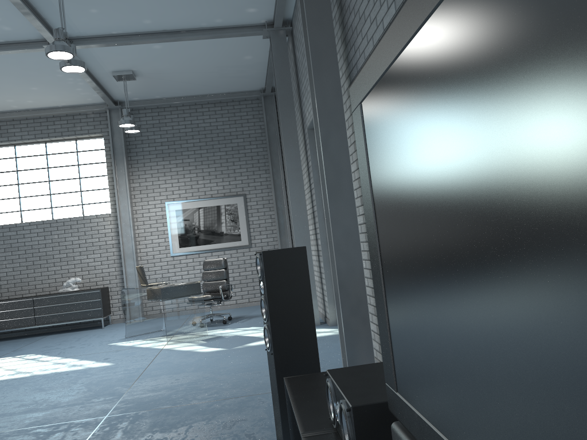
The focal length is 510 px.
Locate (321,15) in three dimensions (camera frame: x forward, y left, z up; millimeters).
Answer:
(3810, -208, 1536)

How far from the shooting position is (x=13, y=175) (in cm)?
941

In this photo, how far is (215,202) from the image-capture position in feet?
31.2

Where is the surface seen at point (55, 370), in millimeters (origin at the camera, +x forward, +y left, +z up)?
(5524, 2588, -1635)

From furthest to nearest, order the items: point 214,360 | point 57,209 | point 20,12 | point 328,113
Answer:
1. point 57,209
2. point 20,12
3. point 214,360
4. point 328,113

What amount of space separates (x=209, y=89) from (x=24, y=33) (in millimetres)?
3416

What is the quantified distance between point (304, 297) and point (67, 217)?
7.98m

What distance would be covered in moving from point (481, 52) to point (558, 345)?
316 mm

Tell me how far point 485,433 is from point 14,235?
10006mm

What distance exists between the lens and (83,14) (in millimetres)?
5922

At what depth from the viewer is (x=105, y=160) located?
9580 mm

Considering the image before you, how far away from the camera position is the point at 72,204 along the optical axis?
31.1 feet

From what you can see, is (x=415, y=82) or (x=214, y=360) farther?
(x=214, y=360)

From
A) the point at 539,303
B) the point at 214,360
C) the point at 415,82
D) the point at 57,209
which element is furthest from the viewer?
the point at 57,209

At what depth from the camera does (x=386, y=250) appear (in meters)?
1.02

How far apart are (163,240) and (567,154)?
30.7 ft

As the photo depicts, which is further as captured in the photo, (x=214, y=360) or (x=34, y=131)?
(x=34, y=131)

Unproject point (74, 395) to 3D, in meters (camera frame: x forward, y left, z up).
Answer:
(4.32, 1.87, -1.49)

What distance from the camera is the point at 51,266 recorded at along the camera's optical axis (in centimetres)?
919

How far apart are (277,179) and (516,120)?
899cm

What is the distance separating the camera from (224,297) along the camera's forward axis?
7.70 meters

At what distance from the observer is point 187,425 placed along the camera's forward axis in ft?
10.6

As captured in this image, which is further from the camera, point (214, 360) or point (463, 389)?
point (214, 360)
